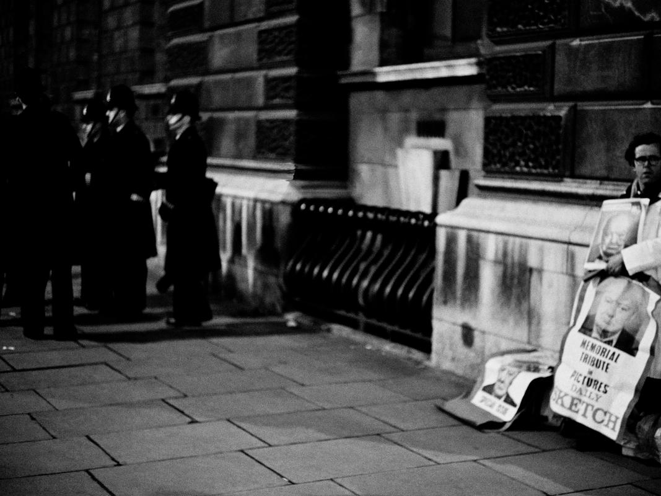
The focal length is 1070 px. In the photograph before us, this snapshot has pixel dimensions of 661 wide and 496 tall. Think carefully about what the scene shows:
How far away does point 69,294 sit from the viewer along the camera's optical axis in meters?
7.96

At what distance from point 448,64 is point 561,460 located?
358 centimetres

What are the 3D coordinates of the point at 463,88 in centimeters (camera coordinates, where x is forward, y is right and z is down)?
(794, 99, -119)

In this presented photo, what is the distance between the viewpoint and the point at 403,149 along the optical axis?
28.4 ft

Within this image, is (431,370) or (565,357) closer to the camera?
(565,357)

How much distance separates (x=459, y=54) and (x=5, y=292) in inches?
177

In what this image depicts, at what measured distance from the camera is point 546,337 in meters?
6.33

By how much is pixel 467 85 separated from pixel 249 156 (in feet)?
10.2

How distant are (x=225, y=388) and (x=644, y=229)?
274cm

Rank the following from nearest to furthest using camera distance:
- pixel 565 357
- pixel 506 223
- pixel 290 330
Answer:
1. pixel 565 357
2. pixel 506 223
3. pixel 290 330

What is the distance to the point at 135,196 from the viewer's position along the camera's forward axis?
28.8ft

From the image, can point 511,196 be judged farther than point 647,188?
Yes

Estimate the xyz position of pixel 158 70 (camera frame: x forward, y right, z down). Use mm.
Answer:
(14377, -2318, -2389)

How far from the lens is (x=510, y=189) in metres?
6.78

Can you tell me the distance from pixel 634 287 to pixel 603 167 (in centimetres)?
111

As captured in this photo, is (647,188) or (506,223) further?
(506,223)

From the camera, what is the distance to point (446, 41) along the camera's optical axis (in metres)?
8.51

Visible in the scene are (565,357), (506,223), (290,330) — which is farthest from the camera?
(290,330)

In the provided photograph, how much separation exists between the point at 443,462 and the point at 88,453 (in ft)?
5.57

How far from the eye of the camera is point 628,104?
5.90 m

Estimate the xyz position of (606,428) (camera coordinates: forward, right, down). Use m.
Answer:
(5.17, 1.34, 0.87)

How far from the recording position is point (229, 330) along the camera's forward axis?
28.3 feet

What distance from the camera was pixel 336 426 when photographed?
5723mm
